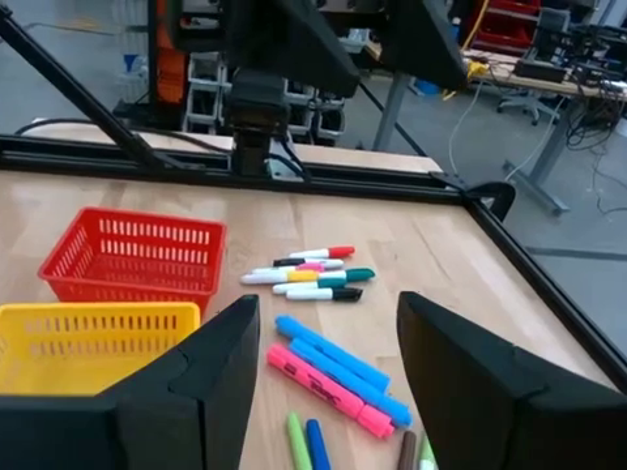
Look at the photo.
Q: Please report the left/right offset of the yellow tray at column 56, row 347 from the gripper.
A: 201 mm to the left
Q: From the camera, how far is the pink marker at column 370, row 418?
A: 341 mm
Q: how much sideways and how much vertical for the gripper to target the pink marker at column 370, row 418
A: 58 mm to the right, 202 mm down
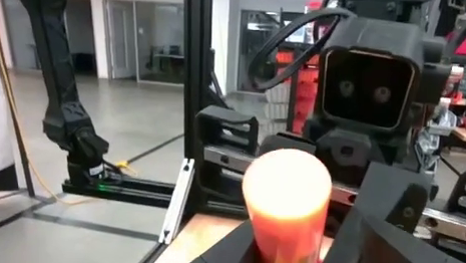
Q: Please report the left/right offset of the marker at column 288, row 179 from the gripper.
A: 8 mm to the left
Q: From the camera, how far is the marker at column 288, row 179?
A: 69 mm
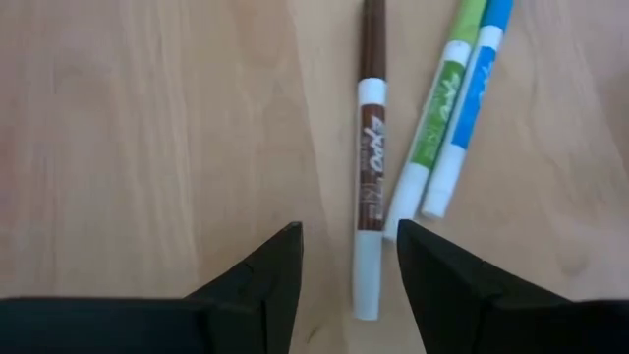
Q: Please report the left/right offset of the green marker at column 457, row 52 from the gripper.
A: 49 mm to the right
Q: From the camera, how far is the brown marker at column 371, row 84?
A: 128 mm
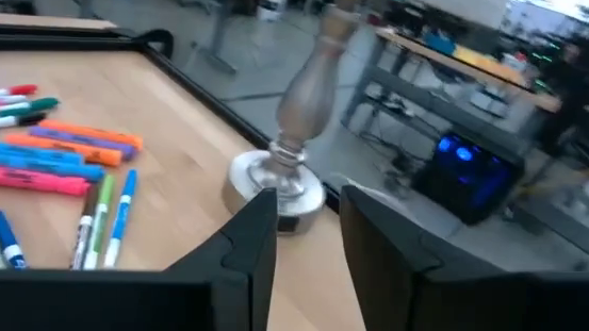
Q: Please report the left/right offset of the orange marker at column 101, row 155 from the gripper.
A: 214 mm to the left
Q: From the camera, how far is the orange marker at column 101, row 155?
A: 404 mm
